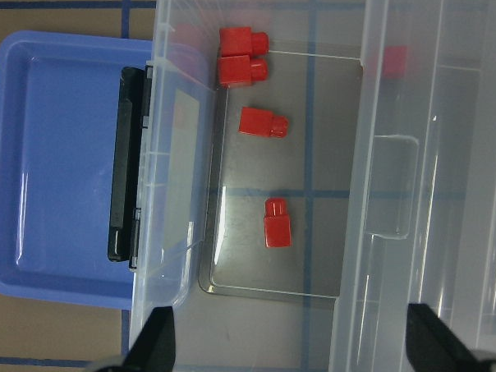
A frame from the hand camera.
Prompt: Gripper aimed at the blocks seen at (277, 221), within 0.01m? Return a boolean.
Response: False

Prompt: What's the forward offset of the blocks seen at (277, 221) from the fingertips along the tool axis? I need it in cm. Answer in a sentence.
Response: Moving straight along its axis, the tool tip reaches the level of the blocks seen at (277, 221) after 29.2cm.

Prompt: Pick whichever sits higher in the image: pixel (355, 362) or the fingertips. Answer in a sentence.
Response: In the image, the fingertips appear higher than pixel (355, 362).

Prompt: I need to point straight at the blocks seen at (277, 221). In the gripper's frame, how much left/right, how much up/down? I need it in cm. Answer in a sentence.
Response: The sideways and vertical offset from the gripper's axis to the blocks seen at (277, 221) is 0.8cm right and 2.9cm down.

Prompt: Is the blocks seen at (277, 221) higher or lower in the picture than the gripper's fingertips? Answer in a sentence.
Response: In the picture, the blocks seen at (277, 221) appears higher than the gripper's fingertips.

